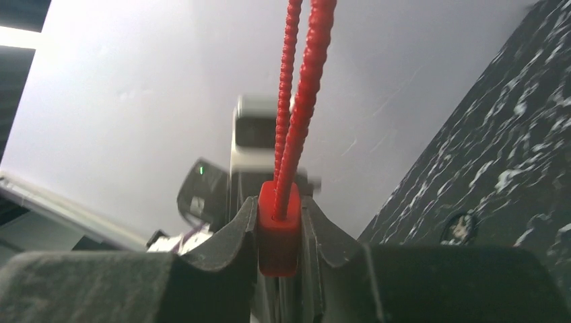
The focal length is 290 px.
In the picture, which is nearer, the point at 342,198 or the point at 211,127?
the point at 211,127

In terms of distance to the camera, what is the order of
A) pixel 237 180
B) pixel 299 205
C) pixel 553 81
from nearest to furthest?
pixel 299 205
pixel 237 180
pixel 553 81

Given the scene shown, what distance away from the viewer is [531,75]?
1.673ft

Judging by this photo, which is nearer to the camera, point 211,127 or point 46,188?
point 211,127

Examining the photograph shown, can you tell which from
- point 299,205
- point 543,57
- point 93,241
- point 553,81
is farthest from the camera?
point 93,241

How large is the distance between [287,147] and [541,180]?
1.524ft

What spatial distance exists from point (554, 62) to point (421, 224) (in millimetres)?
351

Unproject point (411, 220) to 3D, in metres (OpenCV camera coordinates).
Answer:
(0.262, 0.117, 0.610)

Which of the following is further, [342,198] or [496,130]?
[342,198]

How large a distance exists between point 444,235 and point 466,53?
1.501 feet

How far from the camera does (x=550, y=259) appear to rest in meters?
0.337

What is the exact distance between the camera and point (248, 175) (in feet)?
0.746

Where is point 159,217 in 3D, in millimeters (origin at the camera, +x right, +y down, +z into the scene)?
(-364, 152, 839)

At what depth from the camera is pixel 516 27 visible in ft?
2.192

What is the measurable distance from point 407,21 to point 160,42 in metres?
0.582

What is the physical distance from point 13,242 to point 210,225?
3.489 metres

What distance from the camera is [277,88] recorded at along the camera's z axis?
72.0 centimetres

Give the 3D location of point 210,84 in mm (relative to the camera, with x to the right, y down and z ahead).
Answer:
(-187, -198, 720)

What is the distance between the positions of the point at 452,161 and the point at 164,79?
2.231ft

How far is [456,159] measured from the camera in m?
0.578

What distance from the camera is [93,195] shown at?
2.690 ft

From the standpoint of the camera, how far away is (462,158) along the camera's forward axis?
0.561m

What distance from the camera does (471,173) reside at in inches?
20.52
